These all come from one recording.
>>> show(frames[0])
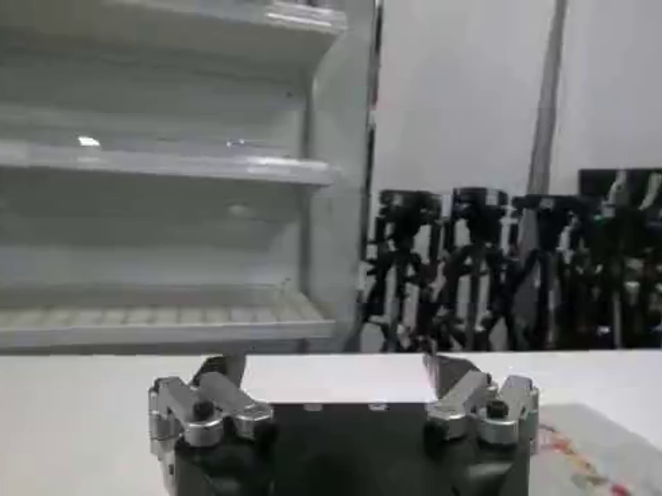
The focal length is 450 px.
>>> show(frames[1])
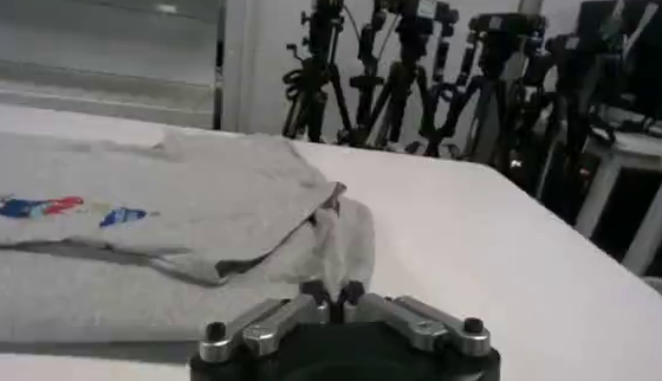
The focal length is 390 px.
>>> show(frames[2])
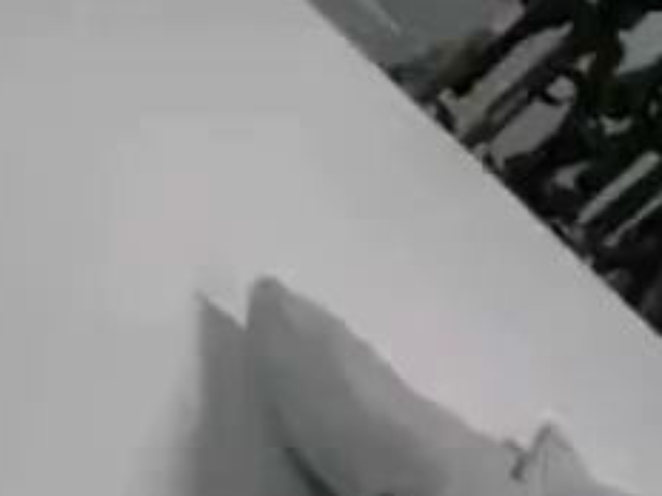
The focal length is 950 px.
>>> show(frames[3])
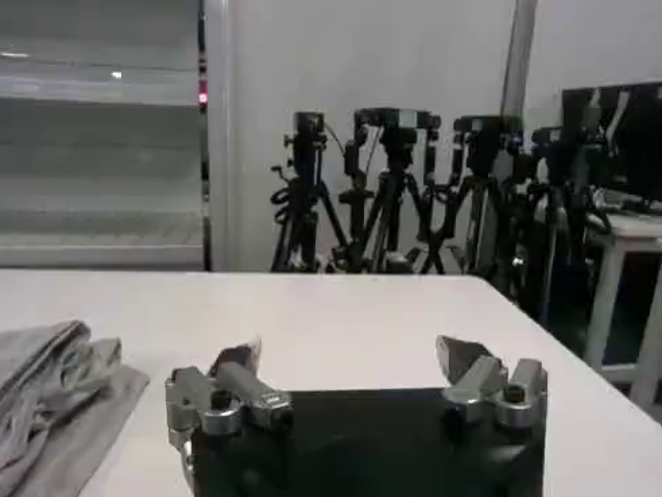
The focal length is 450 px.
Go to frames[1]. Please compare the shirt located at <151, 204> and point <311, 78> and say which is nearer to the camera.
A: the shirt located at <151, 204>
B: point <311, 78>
A
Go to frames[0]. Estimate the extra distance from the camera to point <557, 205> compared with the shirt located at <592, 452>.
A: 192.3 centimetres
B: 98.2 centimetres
B
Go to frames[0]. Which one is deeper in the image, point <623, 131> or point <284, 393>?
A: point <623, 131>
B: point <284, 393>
A
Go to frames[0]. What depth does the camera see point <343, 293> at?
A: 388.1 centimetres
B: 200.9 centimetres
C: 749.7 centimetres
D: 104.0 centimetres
D
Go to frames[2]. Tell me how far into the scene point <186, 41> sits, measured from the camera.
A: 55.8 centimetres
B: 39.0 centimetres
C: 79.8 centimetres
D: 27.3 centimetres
B
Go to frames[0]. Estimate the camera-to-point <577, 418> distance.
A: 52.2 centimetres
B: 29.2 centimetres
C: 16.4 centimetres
A
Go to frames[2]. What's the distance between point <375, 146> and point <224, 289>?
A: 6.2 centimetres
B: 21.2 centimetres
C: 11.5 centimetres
B
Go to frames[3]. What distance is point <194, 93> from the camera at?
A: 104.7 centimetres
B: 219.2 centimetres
A
